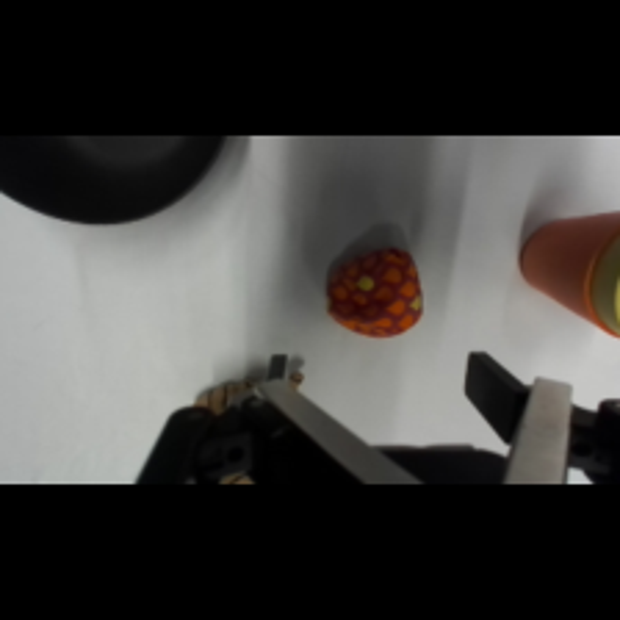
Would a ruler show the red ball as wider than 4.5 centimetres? Yes
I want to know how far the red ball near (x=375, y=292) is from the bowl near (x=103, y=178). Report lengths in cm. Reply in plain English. Estimated: 21.1 centimetres.
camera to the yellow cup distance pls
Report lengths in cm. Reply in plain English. I'd say 21.2 centimetres.
